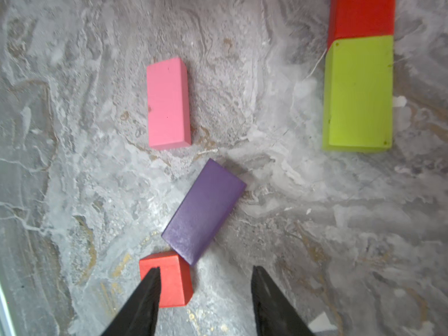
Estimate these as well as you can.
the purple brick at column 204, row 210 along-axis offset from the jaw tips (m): 0.037
